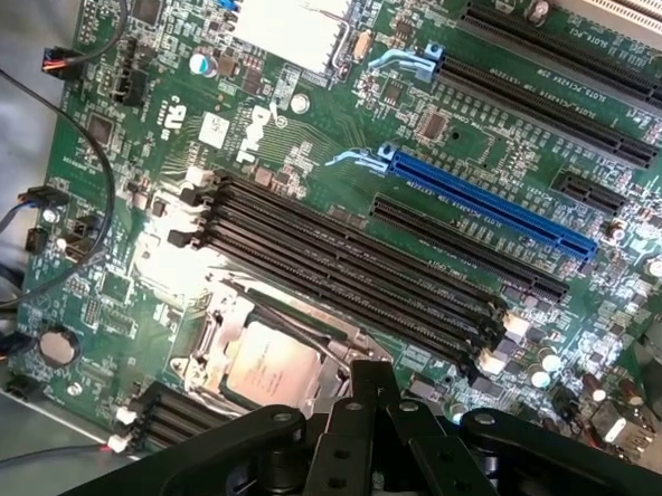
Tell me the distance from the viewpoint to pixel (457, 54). About 17.3 centimetres
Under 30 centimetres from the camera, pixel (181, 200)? Yep
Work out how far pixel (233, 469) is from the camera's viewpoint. About 9.0 centimetres
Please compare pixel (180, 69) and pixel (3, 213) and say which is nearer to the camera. Pixel (180, 69)
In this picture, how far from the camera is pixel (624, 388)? About 19.3 centimetres
